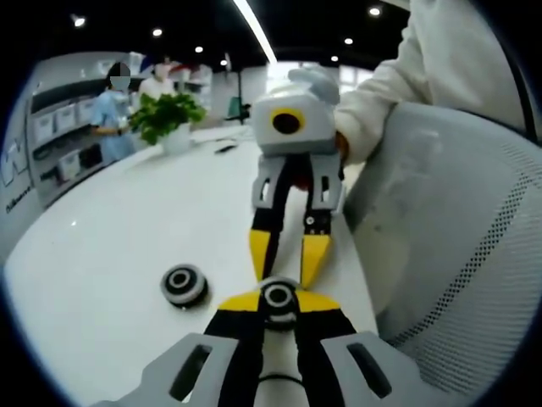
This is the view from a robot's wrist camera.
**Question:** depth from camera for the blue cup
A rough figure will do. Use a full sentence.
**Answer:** I'd need a view that shows the blue cup, and this one doesn't.

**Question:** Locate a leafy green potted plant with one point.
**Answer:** (165,114)

